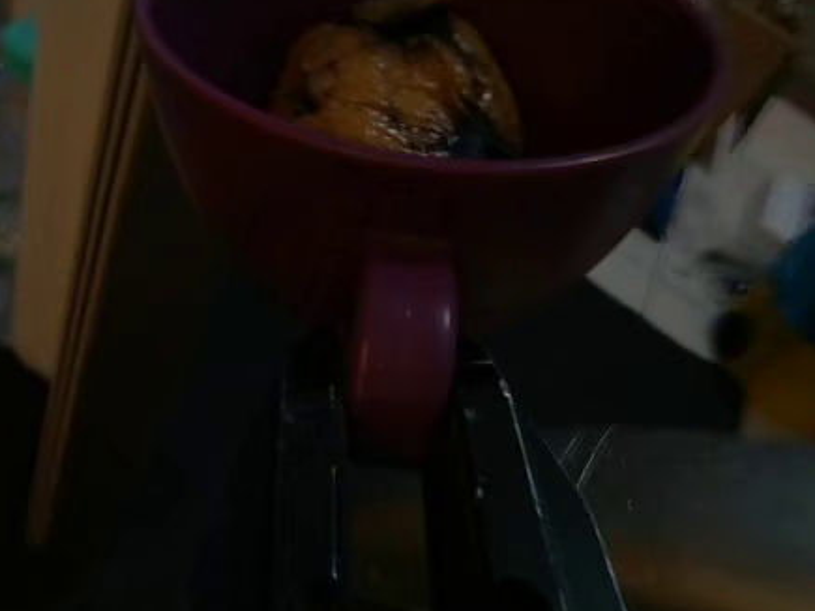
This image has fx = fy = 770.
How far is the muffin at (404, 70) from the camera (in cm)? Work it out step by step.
Actual size: about 4.3 cm
Edges: (283, 70), (501, 70)
Size in pixels = 501 - 283 = 218 px
Depth = focal length * actual size / size in pixels = 770 * 4.3 / 218 = 15.2 cm
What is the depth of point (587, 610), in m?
0.066
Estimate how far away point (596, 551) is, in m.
0.071
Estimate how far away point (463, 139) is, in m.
0.139
